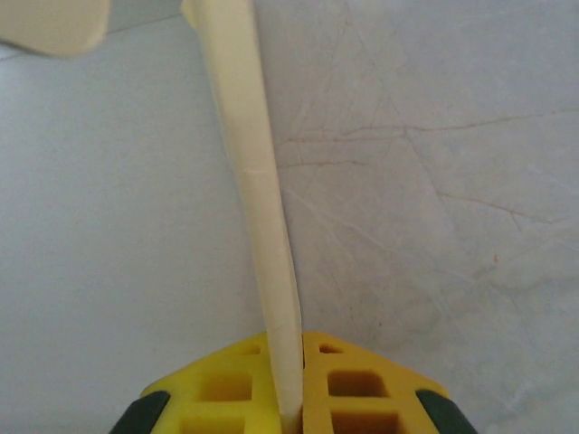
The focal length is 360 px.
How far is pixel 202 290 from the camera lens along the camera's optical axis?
4.08 inches

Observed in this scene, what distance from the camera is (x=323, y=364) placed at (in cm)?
7.2

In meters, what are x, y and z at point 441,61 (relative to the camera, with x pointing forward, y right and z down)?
(0.082, 0.037, -0.037)

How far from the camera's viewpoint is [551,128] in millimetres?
80

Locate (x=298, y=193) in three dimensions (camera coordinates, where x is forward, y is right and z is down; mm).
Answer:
(94, 4, -7)

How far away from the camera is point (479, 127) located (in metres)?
0.083

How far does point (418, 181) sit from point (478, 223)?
1.8 centimetres

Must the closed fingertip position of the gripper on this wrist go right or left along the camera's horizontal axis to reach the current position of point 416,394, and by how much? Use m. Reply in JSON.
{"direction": "right", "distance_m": 0.021}

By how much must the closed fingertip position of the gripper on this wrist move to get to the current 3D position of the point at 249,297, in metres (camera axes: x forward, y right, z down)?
(0.008, -0.012, -0.013)

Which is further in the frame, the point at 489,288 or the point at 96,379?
the point at 96,379

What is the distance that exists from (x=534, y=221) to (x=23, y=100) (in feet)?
0.475

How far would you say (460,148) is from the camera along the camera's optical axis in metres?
0.084

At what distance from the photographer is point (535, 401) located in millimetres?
89

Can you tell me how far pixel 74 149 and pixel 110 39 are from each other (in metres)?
0.033

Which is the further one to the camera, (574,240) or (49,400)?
(49,400)

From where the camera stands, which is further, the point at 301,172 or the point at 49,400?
the point at 49,400

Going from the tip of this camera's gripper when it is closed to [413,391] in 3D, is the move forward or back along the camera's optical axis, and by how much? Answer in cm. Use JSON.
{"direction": "back", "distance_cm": 3.1}

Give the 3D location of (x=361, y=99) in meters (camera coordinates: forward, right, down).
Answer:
(0.087, 0.019, -0.029)

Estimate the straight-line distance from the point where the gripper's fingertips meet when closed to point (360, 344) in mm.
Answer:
19

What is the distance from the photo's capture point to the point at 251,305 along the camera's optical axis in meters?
0.101

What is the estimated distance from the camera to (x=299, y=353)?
75 mm

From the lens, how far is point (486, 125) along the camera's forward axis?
0.083 metres

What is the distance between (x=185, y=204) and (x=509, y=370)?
0.096 meters

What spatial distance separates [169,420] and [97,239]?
0.071m
